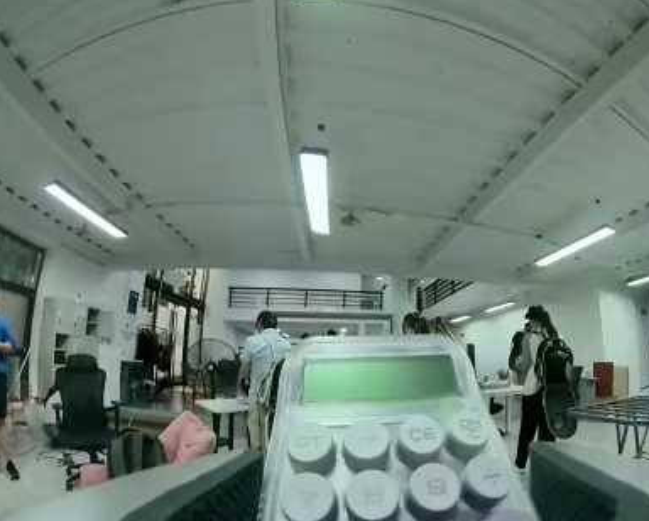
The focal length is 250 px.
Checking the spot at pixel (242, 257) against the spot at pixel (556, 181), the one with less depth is the spot at pixel (556, 181).
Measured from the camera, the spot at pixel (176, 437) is 1.13 m away.
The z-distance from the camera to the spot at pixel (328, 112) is 1.90 m.
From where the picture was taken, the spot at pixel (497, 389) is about 2.38 m away.
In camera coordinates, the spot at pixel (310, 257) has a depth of 4.16 m.
